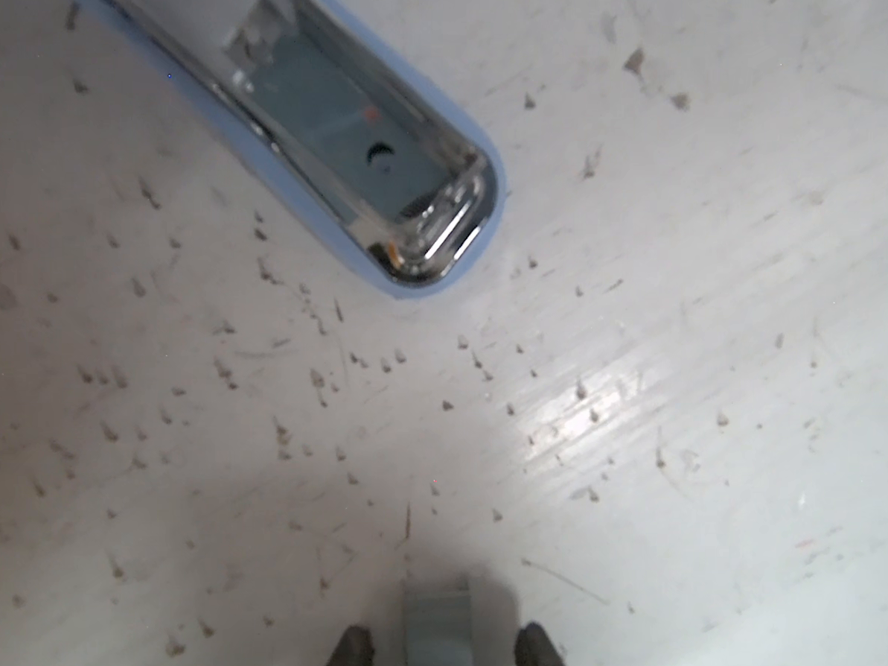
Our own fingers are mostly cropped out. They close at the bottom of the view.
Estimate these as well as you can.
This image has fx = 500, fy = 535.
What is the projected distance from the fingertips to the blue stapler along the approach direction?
The blue stapler: 12 mm.
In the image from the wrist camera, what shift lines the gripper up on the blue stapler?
Jog 11 mm left and 83 mm up.
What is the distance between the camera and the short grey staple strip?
93 mm from the camera.
